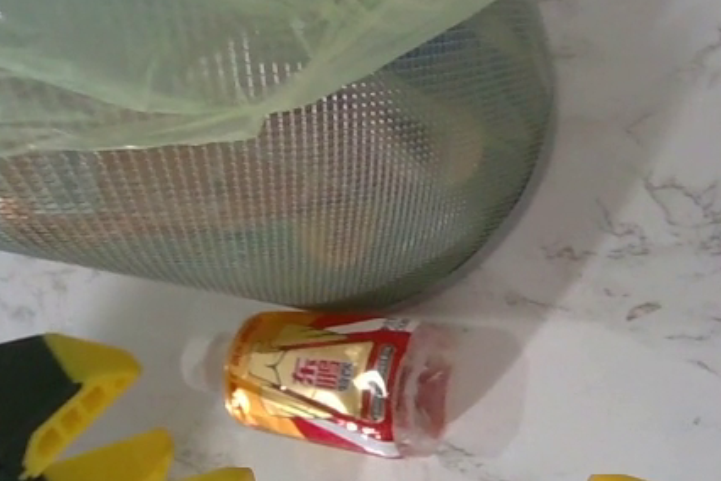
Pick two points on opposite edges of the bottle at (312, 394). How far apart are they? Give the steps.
True span ≈ 5.5 cm
Endpoints: (307, 440), (323, 314)
Apparent span = √((323 − 307)² + (440 − 314)²) = 127 px
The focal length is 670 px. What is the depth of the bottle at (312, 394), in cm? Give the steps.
Distance from the camera = focal length × true span ÷ apparent span = 670 × 5.5 ÷ 127 = 29.0 cm
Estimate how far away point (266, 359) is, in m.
0.295
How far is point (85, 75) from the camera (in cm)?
10.4
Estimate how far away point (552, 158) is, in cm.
32.5
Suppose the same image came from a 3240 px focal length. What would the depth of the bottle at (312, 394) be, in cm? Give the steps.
Distance from the camera = focal length × true span ÷ apparent span = 3240 × 5.5 ÷ 127 = 140.3 cm
